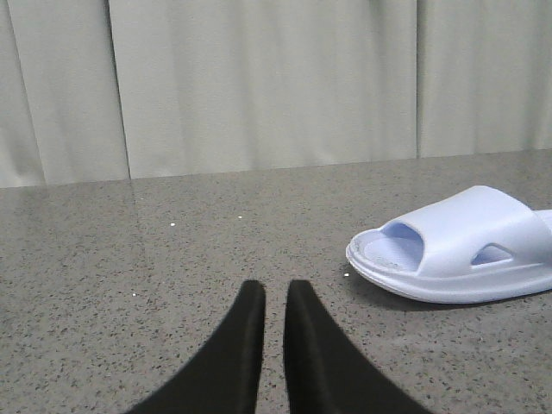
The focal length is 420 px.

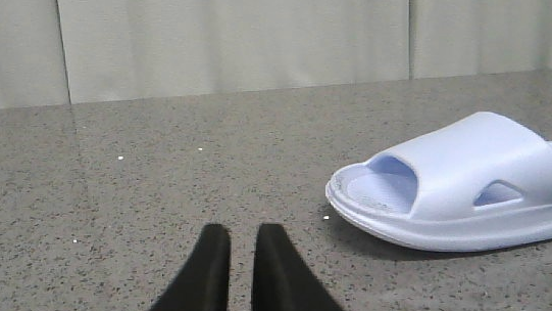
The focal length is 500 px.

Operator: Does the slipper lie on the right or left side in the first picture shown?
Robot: right
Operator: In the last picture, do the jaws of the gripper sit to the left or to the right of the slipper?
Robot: left
